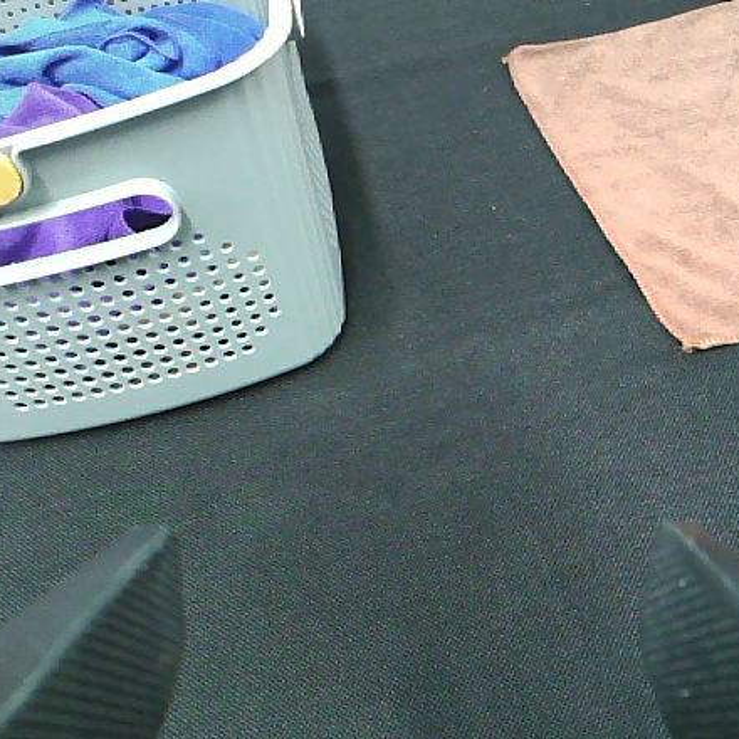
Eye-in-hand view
**Question:** Fingertips to the grey basket at x=215, y=319, what's the distance? In m, please. Just the number.
**Answer:** 0.322

